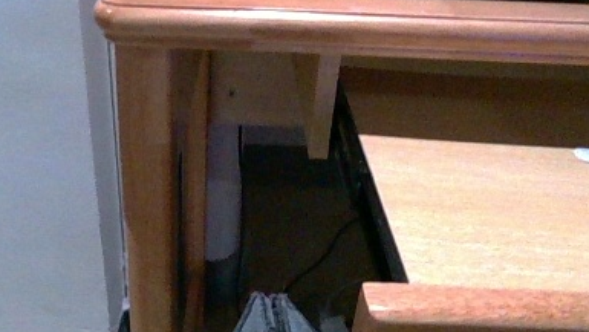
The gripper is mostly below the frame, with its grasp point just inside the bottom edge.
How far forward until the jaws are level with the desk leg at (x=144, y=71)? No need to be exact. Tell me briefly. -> Close to 30 cm.
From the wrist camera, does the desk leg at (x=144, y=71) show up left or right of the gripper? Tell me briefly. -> I'd say left.
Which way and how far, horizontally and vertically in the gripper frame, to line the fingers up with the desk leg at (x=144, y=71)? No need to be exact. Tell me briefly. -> Move 5 cm left and 6 cm down.
